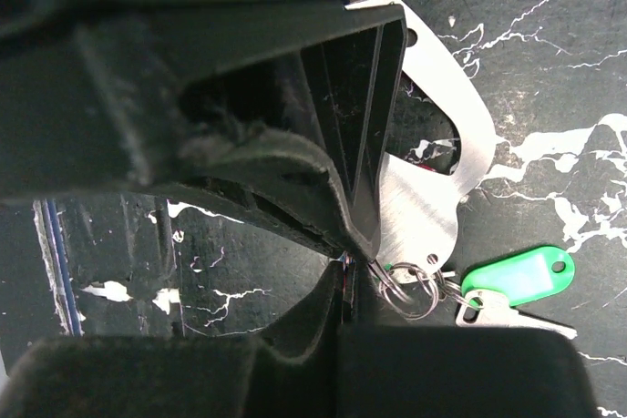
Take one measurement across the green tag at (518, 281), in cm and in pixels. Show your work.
Real span: about 2.2 cm
Edges: (510, 257), (526, 303)
Span in pixels = sqrt((526 - 510)^2 + (303 - 257)^2) = 49 px
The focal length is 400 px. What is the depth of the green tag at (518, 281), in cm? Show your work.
Distance from the camera = focal length * real span / span in pixels = 400 * 2.2 / 49 = 18.0 cm
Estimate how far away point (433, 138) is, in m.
0.169
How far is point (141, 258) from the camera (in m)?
0.212
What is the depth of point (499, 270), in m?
0.174
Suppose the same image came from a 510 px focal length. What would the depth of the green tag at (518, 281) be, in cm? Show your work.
Distance from the camera = focal length * real span / span in pixels = 510 * 2.2 / 49 = 22.9 cm
